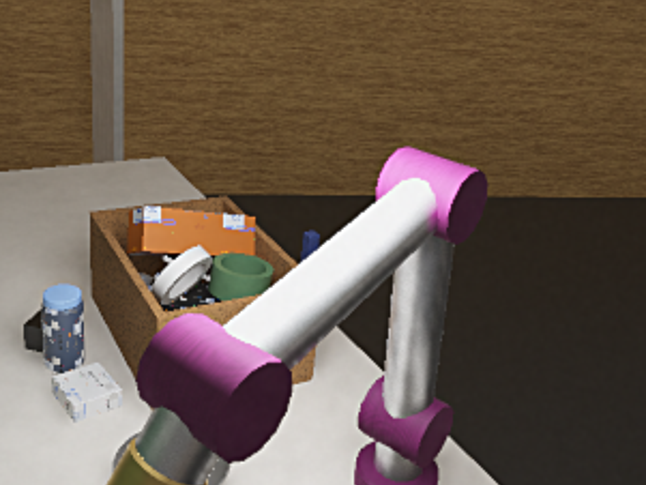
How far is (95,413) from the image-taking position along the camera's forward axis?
3.692 feet

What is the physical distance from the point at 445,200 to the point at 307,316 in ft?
0.744

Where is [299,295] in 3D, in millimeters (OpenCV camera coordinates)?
(-21, 46, 668)

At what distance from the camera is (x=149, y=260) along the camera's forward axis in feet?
4.718

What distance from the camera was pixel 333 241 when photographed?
2.415ft

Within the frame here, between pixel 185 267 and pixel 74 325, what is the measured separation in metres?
0.192

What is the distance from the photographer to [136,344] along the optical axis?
3.873 ft

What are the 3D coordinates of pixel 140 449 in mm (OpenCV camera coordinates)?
(-142, 161, 606)

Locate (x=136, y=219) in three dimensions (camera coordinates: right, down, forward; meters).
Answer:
(-0.307, -0.036, 1.258)

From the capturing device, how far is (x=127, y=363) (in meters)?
1.243

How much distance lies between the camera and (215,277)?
1.239 m

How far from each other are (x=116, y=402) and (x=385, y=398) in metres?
0.415

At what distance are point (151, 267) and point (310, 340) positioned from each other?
844 millimetres

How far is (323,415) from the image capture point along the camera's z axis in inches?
46.48

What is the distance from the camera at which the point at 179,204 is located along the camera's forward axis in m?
1.419

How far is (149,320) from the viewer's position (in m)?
1.101

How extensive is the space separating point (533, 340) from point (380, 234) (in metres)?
2.180
